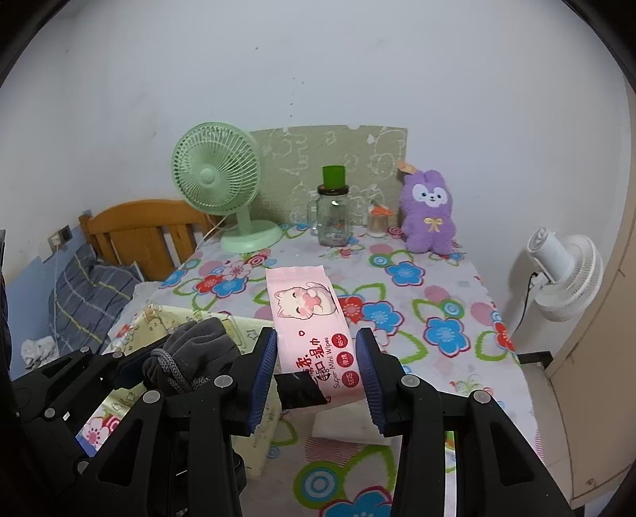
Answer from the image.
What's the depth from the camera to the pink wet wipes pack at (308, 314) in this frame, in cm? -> roughly 13.1cm
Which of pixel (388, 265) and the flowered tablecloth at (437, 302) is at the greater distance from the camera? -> pixel (388, 265)
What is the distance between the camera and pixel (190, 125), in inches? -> roughly 23.0in
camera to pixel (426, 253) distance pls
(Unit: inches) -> roughly 21.2in
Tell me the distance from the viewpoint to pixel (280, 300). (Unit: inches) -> roughly 5.4in
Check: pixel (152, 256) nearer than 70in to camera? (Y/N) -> Y
